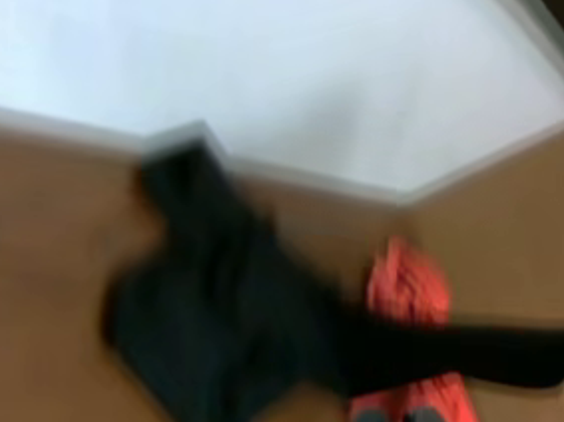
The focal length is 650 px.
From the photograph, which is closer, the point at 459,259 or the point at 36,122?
the point at 36,122

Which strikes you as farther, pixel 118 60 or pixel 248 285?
pixel 248 285

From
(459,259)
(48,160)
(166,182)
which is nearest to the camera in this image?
(48,160)

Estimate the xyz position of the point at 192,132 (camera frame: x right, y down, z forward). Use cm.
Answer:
(-8.8, -8.1, 69.4)

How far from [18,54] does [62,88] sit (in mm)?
57

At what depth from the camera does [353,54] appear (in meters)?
0.636

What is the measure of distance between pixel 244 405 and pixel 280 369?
0.202 feet

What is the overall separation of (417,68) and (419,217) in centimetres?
46.2

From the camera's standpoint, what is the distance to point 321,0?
54.2cm

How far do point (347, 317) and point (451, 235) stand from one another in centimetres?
40.0

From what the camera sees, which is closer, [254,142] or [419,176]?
[254,142]

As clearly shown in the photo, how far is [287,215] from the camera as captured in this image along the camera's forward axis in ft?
2.799

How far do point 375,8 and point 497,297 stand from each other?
60.3 centimetres

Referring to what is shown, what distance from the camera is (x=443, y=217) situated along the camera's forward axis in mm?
1093

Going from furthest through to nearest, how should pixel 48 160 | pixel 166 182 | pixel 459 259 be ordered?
pixel 459 259
pixel 166 182
pixel 48 160

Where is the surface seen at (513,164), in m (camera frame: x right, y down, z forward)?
(0.385, -0.079, 1.031)

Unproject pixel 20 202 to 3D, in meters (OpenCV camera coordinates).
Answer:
(-0.202, -0.007, 0.559)

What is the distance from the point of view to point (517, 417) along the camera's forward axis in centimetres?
95.1

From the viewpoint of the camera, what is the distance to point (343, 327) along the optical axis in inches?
29.21

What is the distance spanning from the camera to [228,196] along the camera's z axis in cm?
72.4

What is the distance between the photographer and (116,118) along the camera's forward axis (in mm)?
620

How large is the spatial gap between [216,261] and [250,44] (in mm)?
222

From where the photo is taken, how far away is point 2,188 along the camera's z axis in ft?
1.810
